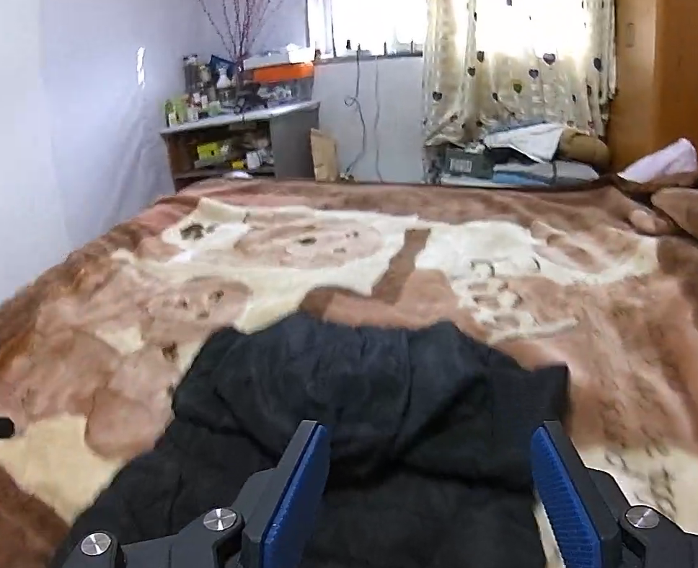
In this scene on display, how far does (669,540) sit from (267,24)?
2.596 m

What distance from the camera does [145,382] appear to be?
0.696 m

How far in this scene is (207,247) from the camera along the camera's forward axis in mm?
1158

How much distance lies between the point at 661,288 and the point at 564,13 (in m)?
1.571

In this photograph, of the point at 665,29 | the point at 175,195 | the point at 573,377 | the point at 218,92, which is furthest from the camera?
the point at 218,92

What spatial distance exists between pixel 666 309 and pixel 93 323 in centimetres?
110.3

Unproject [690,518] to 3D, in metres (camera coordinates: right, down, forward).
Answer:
(0.368, 0.259, 0.334)

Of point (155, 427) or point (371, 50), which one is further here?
point (371, 50)

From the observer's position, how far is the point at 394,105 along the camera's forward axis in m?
2.158

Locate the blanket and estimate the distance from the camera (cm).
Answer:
[647, 341], 59.4 cm

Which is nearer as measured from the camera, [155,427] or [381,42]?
[155,427]

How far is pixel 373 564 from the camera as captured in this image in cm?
35.0

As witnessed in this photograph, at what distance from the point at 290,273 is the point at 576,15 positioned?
1.706 meters

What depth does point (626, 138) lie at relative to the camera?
1394mm

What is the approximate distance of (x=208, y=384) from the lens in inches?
23.41

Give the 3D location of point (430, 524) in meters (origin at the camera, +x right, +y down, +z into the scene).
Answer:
(0.072, 0.231, 0.382)

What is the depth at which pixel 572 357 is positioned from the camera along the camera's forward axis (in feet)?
1.948

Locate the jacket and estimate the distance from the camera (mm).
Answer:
[373,486], 440 mm

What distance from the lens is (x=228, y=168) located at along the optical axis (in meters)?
2.201
